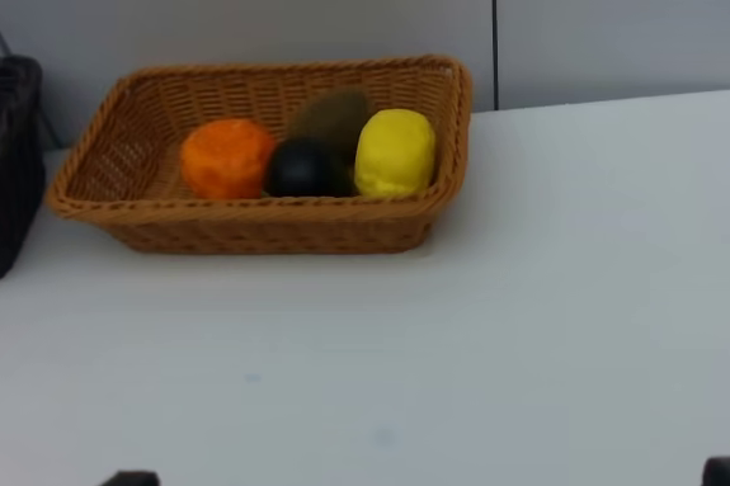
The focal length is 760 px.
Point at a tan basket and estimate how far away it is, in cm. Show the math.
Pixel: (254, 230)
Edges: (68, 156), (467, 153)
Size in the image = √((467 − 68)² + (156 − 153)²) = 399 px
True size ≈ 29.2 cm
Depth = focal length × true size / size in the image = 760 × 29.2 / 399 = 55.6 cm
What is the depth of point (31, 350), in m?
0.532
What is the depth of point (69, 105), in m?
0.731
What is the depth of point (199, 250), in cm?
57.2
